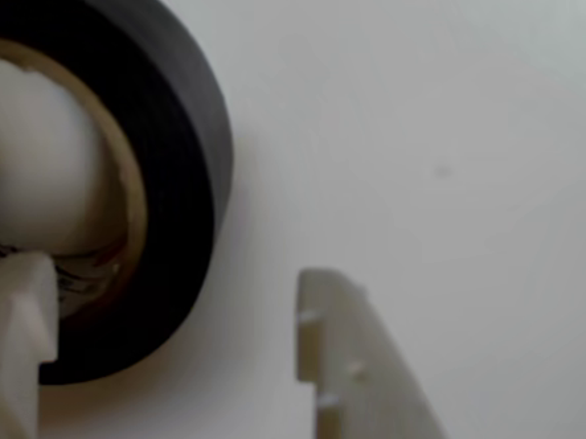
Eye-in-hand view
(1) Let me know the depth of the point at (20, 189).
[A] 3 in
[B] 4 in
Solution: [B]
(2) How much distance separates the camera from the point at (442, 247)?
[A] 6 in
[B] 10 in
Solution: [A]
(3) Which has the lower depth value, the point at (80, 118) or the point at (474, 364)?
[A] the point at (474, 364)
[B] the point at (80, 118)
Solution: [B]
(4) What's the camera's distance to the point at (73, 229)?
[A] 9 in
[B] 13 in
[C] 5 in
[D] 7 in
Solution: [C]
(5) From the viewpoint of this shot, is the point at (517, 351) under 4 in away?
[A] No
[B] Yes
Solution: [A]
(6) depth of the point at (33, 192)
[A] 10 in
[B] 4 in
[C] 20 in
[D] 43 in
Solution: [B]
